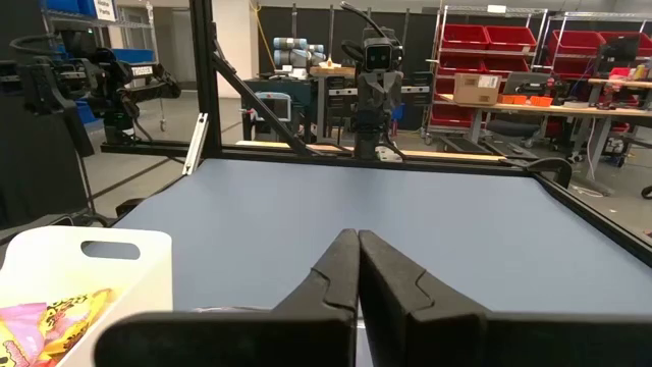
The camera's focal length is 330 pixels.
What is the depth separation between pixel x=138, y=149 and pixel x=562, y=119, the farther of the two?
Just about 283 cm.
Determine whether pixel x=429, y=250 or pixel x=460, y=60 is closer to the camera.
Pixel x=429, y=250, I think.
What's the camera depth reading for pixel x=292, y=91?
I'd say 269 cm.
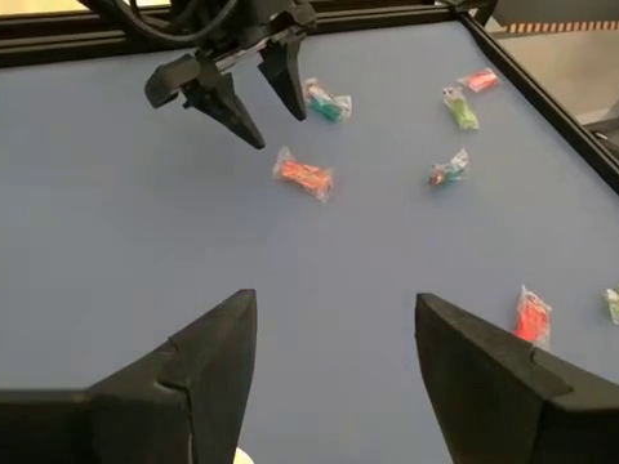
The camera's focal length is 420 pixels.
What is the depth separation between pixel x=155, y=304 and pixel x=397, y=145, the farther of the two?
Just about 16 cm.
Determine whether pixel x=608, y=89 or pixel x=65, y=121 is closer to the camera.
Pixel x=65, y=121, I think.
What's the camera depth reading for pixel x=97, y=206?
I'd say 39 cm.
